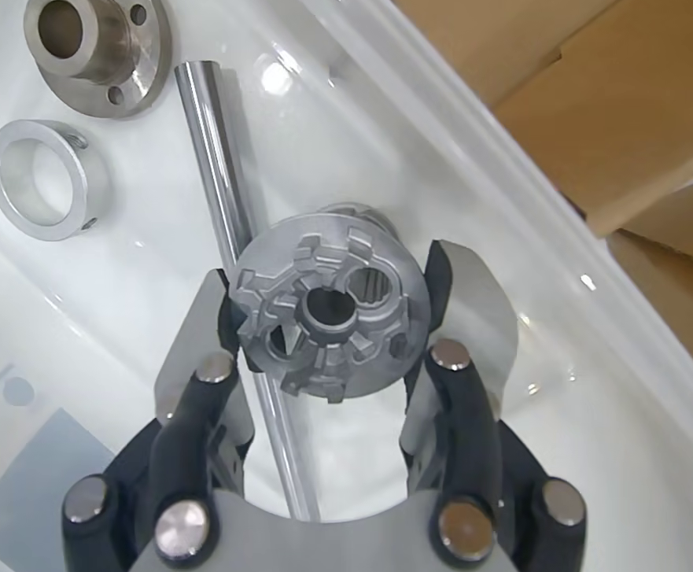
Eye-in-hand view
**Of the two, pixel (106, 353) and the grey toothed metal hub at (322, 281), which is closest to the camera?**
the grey toothed metal hub at (322, 281)

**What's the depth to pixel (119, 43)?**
12.0cm

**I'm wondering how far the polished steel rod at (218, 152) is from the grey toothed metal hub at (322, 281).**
7.2cm

